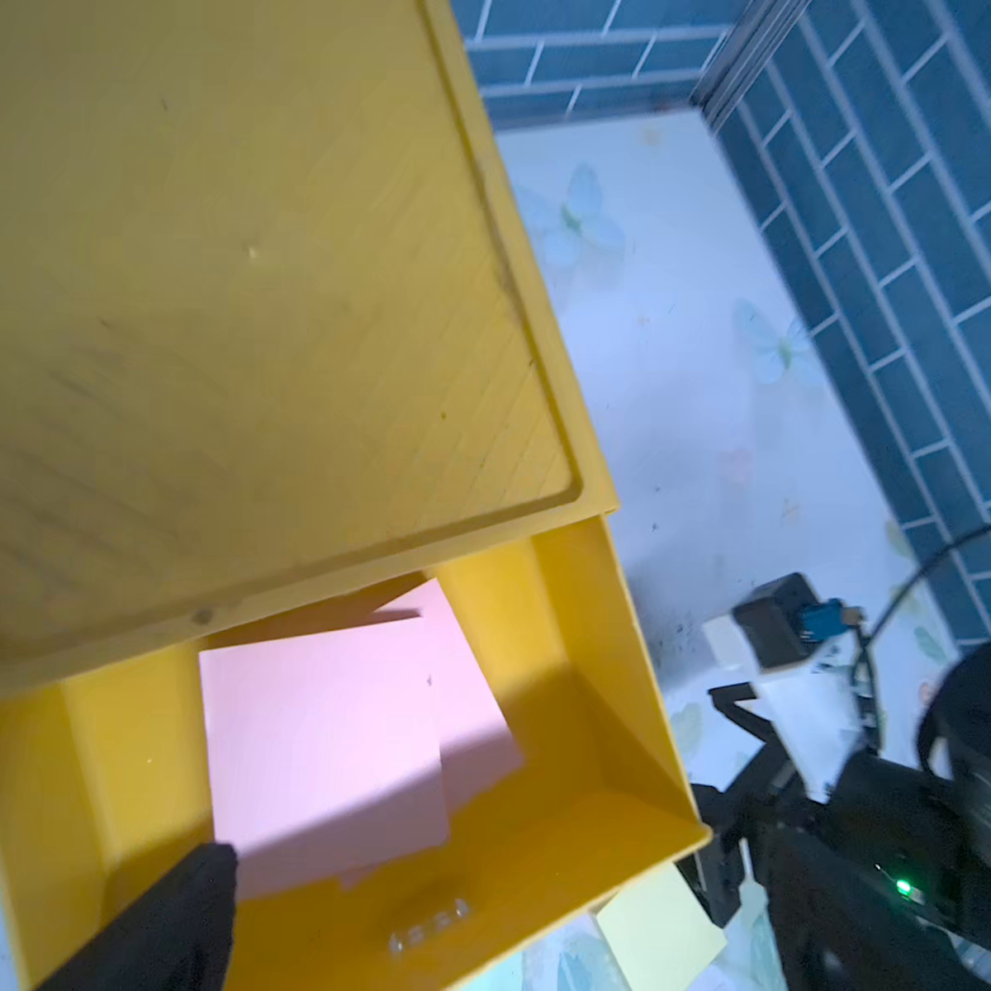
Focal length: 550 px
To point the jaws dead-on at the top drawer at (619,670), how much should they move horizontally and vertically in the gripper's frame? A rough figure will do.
right by 4 centimetres, down by 5 centimetres

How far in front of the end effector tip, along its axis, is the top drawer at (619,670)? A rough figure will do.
10 centimetres

